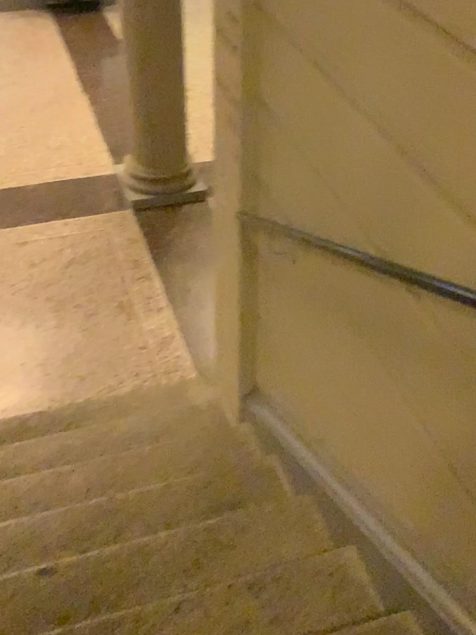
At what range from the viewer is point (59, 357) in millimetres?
4736

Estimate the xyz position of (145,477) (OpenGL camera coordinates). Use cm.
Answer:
(-35, -60, -341)

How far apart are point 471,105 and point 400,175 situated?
34cm

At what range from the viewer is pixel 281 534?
2846mm

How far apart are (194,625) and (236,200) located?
135 centimetres

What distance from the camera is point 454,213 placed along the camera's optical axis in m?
1.69

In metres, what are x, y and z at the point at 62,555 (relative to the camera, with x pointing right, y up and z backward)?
(-0.55, -0.75, -2.91)

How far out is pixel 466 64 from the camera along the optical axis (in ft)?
5.00

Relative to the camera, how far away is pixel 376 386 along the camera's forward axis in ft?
7.32

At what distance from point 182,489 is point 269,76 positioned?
1.54 m

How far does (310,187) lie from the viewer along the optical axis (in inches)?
94.2

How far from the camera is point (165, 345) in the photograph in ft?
15.8

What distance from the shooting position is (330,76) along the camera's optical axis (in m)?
2.11

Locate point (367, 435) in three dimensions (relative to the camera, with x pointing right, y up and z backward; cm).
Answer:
(35, -31, -236)

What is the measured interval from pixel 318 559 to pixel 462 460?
93cm

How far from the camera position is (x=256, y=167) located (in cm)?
279
